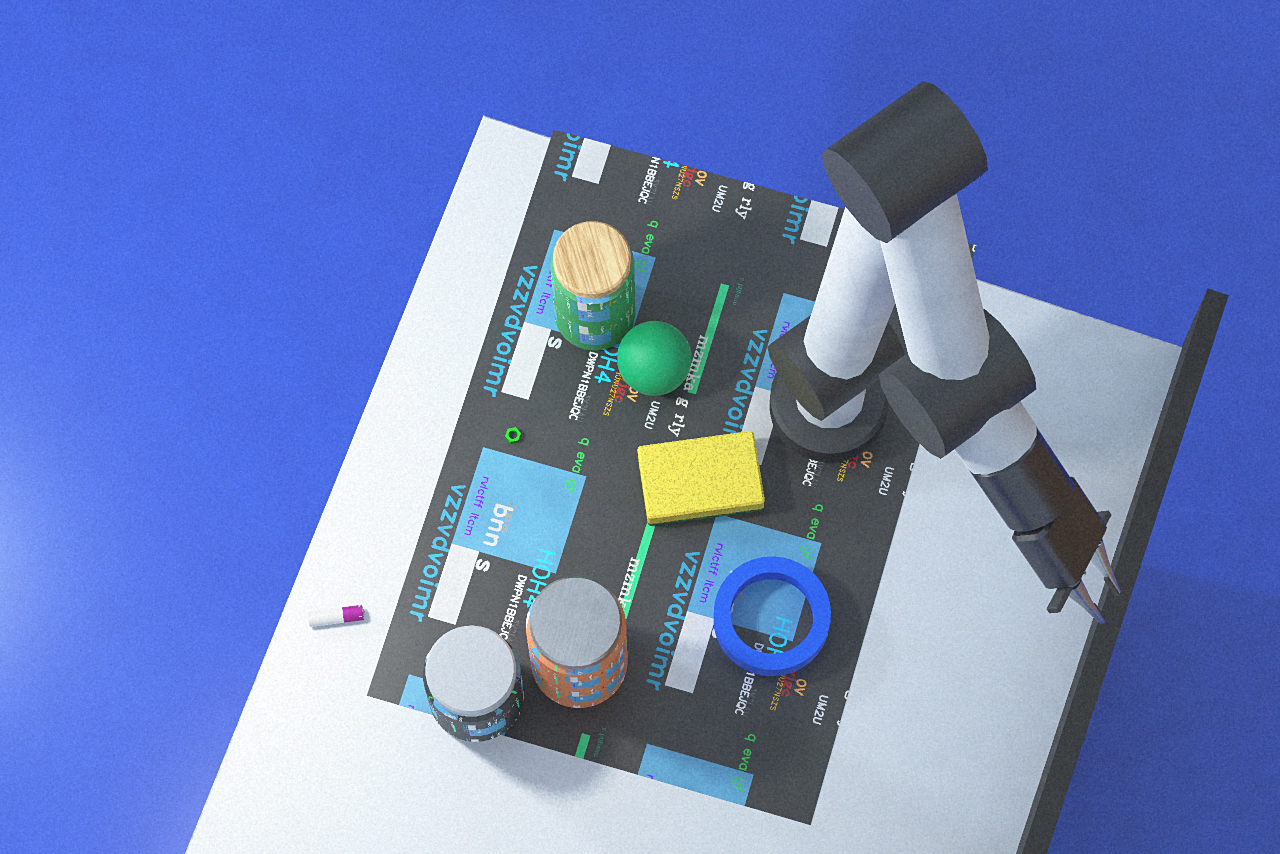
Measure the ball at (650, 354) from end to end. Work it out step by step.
True size ≈ 6.8 cm
Opposite edges: (628, 331), (680, 384)
Apparent size = √((680 - 628)² + (384 - 331)²) = 74 px
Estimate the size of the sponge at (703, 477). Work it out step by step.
True size ≈ 10.8 cm
Opposite edges: (642, 486), (759, 470)
Apparent size = √((759 - 642)² + (486 - 470)²) = 118 px
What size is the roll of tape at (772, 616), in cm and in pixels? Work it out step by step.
True size ≈ 11.0 cm
Opposite edges: (772, 556), (772, 675)
Apparent size = 675 - 556 = 119 px
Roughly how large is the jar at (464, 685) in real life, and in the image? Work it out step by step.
True size ≈ 8.4 cm
Opposite edges: (426, 693), (520, 674)
Apparent size = √((520 - 426)² + (693 - 674)²) = 96 px
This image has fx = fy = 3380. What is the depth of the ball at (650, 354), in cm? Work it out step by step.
Depth = focal length × true size / apparent size = 3380 × 6.8 / 74 = 310.6 cm
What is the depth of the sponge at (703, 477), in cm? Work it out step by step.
Depth = focal length × true size / apparent size = 3380 × 10.8 / 118 = 309.4 cm
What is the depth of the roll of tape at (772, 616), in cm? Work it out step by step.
Depth = focal length × true size / apparent size = 3380 × 11.0 / 119 = 312.4 cm
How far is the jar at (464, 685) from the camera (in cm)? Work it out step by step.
Depth = focal length × true size / apparent size = 3380 × 8.4 / 96 = 295.8 cm
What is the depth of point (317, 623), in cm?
306.9
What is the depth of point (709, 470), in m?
3.094
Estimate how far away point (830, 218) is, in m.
3.198
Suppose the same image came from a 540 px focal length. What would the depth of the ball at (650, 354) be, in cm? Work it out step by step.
Depth = focal length × true size / apparent size = 540 × 6.8 / 74 = 49.6 cm
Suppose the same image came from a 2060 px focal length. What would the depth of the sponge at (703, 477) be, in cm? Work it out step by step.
Depth = focal length × true size / apparent size = 2060 × 10.8 / 118 = 188.5 cm
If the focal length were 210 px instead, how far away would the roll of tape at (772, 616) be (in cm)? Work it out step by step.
Depth = focal length × true size / apparent size = 210 × 11.0 / 119 = 19.4 cm
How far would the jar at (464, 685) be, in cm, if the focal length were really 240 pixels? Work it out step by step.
Depth = focal length × true size / apparent size = 240 × 8.4 / 96 = 21.0 cm
